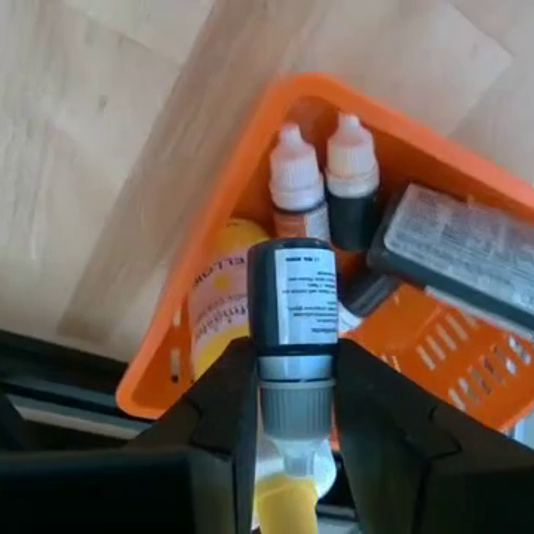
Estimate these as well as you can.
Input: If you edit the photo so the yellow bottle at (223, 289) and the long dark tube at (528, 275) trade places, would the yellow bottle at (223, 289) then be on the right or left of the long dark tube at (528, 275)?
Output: right
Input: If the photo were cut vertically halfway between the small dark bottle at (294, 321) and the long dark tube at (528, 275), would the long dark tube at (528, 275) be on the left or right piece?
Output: right
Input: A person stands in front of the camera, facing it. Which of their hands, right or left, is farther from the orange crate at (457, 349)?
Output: right
